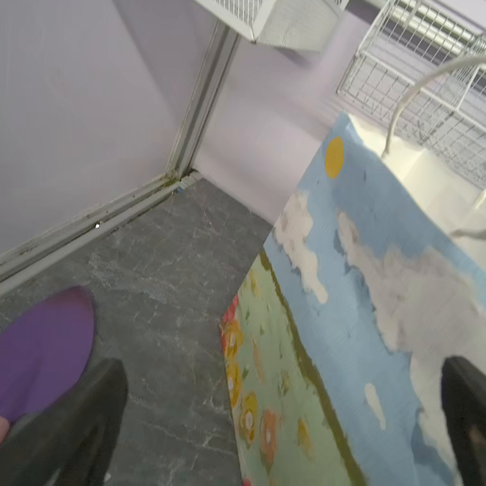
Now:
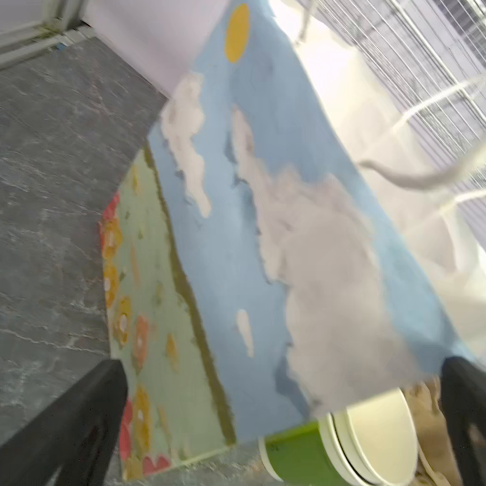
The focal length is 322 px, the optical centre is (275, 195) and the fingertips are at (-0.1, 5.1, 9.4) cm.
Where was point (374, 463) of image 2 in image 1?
out of view
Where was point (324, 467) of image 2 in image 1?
out of view
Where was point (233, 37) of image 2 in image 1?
[332, 160]
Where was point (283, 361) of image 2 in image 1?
[417, 429]
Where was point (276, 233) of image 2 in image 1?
[389, 306]
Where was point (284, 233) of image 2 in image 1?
[397, 304]
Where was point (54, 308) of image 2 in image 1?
[190, 407]
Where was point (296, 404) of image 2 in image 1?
[438, 472]
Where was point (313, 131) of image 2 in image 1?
[407, 217]
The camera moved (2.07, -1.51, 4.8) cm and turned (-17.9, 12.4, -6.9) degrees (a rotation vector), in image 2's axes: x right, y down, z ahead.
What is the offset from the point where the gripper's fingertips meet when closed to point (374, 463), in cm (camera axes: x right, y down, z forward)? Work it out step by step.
Match in image 1: out of view, so can't triangulate
Depth by eye ~ 25.7 cm
Right of the camera ~ 7.9 cm
Down from the camera ~ 20.0 cm
Offset = (right, down, depth) - fingertips = (7.9, 20.0, 25.7) - (-0.1, 5.1, 9.4) = (8.0, 14.9, 16.3) cm
Would the fingertips close on that exact spot? no
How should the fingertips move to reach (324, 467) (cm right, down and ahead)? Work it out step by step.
Match in image 1: out of view, so can't triangulate
Depth by eye ~ 26.7 cm
Right of the camera ~ 4.0 cm
Down from the camera ~ 21.1 cm
Offset = (right, down, depth) - fingertips = (4.0, 21.1, 26.7) - (-0.1, 5.1, 9.4) = (4.1, 16.0, 17.3) cm
Would the fingertips close on that exact spot? no
